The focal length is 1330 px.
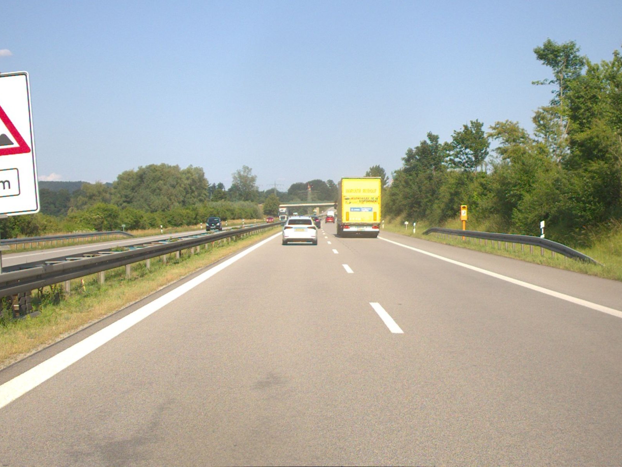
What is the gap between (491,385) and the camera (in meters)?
11.8

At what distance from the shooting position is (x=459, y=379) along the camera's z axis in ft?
39.8

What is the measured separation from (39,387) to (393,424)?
11.5 ft

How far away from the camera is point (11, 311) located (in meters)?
17.9

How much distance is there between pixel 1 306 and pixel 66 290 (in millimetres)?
4460

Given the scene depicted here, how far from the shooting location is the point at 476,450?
27.8ft

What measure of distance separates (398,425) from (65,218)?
33.7 ft

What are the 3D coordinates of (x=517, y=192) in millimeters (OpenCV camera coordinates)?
(12133, -2392, 78198)

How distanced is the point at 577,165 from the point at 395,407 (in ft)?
171

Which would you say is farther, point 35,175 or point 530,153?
point 530,153

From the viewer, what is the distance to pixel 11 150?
18.7 metres

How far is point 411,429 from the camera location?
937 cm

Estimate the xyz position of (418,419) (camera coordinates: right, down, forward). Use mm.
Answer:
(784, 1351, 9761)

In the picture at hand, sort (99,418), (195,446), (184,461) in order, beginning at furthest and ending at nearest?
(99,418)
(195,446)
(184,461)

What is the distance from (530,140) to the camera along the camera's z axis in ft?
242

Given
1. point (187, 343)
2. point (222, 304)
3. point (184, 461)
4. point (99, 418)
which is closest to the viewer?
point (184, 461)

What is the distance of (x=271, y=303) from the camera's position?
22.0 m

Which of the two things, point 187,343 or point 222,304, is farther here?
point 222,304

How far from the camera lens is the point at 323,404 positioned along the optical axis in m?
10.6

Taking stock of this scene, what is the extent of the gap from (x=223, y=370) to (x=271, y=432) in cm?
366

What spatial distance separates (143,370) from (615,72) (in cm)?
4967

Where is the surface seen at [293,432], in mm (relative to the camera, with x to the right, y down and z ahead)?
(-119, 1357, 9145)
